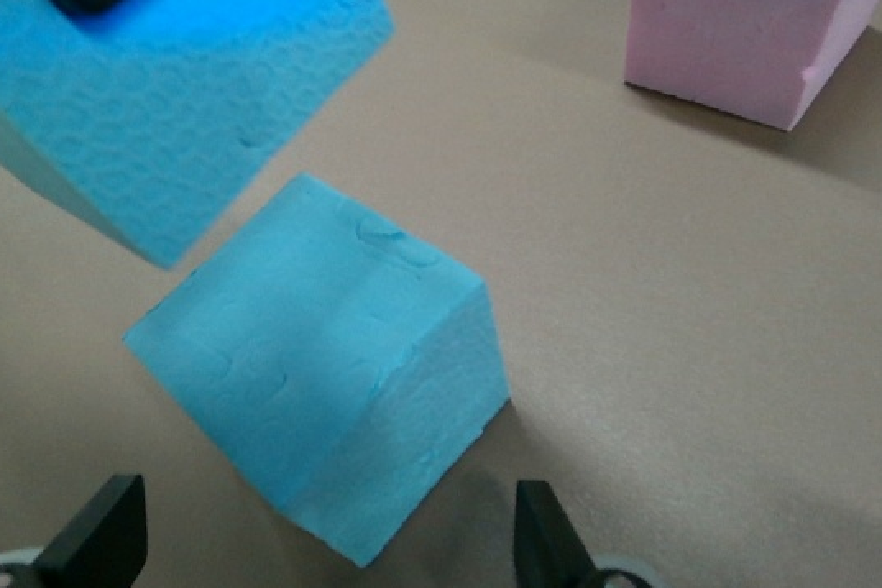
| the held block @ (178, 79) offset left or right of the gripper | left by 0.9 inches |
| measured depth of the held block | 4.2 inches |
| the held block offset above or below gripper aim (wrist camera) | up by 3.8 inches |
